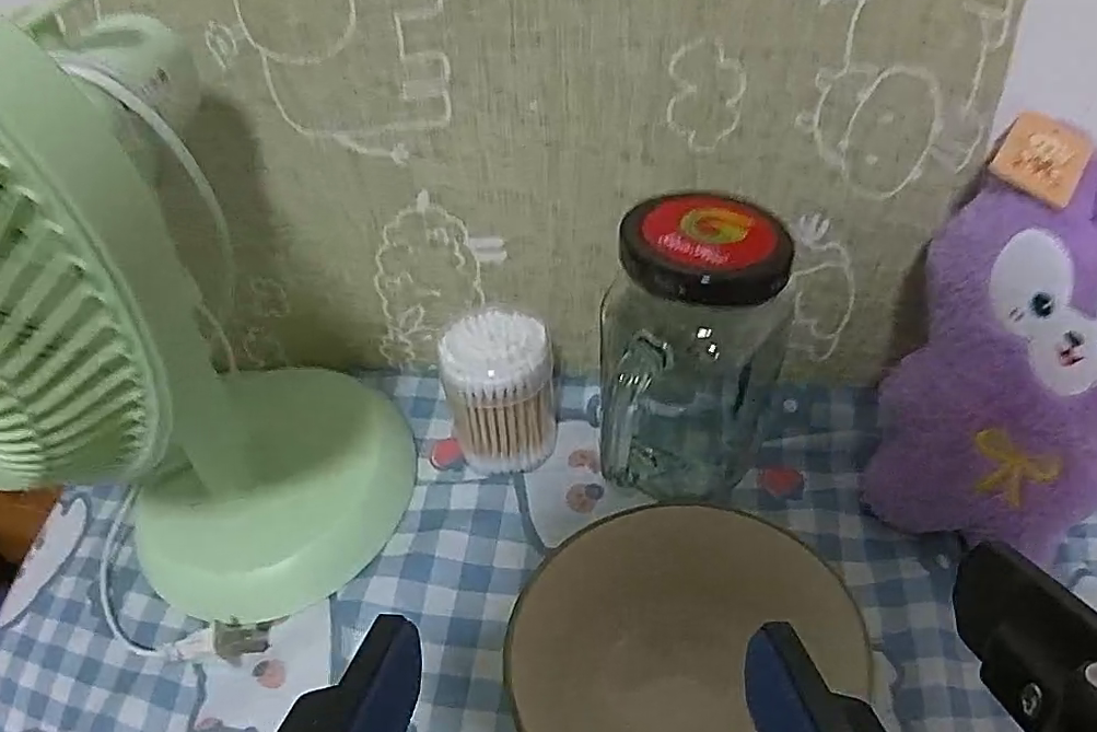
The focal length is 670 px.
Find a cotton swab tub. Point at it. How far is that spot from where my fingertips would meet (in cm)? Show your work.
Where the fingertips would meet: pixel (577, 630), depth ≈ 13.1 cm
Cotton swab tub: pixel (497, 390), depth ≈ 31.0 cm
Ahead = object depth − fingertip depth = 31.0 − 13.1 = 17.9 cm
Right of the fingertips ≈ -3.8 cm
Down from the fingertips ≈ -6.5 cm
Distance = √(ahead² + right² + down²) = √(17.9² + (-3.8)² + (-6.5)²) = 19.4 cm
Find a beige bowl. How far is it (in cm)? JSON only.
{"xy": [660, 655], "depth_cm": 25.5}
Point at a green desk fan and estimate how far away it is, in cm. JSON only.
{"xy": [23, 325], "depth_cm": 12.0}
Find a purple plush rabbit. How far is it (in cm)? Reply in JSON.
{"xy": [1029, 370], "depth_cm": 24.4}
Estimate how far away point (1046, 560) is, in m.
0.287
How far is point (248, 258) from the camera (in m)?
0.353
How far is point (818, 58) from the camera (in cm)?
24.8
